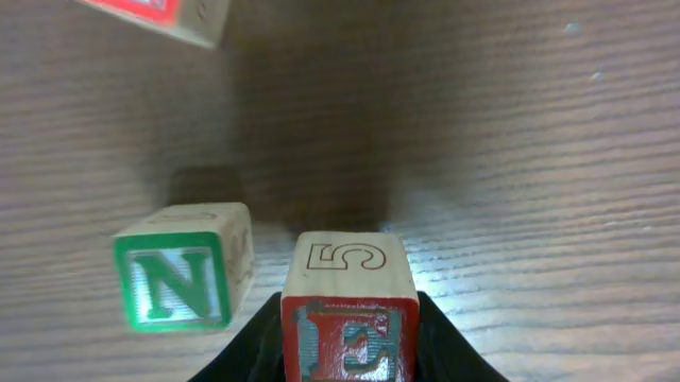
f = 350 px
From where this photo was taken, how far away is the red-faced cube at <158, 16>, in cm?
7.9 centimeters

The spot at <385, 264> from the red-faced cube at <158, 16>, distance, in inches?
3.1 inches

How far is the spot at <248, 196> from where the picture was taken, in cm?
11.9 centimeters

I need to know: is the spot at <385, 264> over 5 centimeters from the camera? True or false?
true

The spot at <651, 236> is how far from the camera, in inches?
4.9 inches

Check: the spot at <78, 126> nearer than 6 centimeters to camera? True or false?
false

